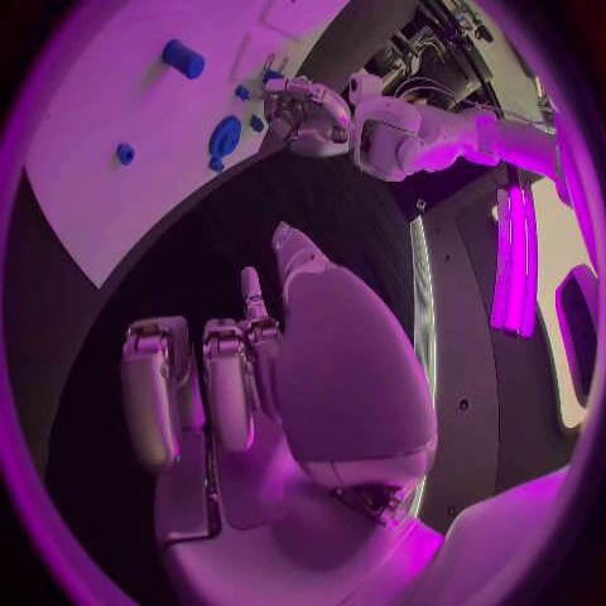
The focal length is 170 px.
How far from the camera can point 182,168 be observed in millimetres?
178

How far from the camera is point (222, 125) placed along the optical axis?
0.587 ft

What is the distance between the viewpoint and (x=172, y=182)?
0.582 ft

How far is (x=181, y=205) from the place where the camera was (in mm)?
255

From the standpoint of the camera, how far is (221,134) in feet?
0.607

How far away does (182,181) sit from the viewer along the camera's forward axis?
196 mm

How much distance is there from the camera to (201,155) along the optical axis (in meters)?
0.196

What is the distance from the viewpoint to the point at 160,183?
0.158m
